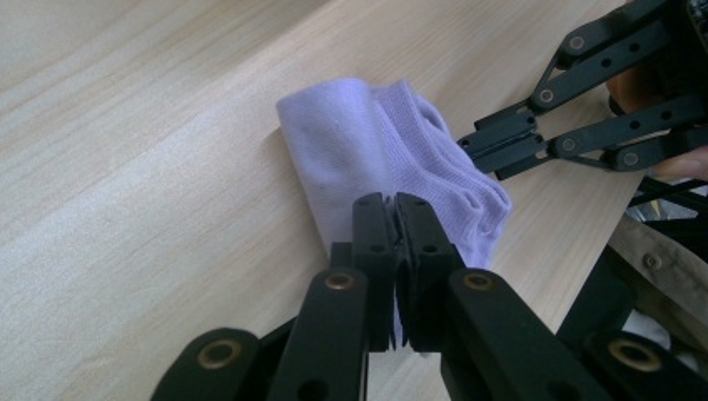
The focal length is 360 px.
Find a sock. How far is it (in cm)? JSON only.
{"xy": [359, 142], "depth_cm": 11.0}
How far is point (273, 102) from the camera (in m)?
0.148
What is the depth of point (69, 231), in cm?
11.6
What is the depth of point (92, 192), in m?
0.119
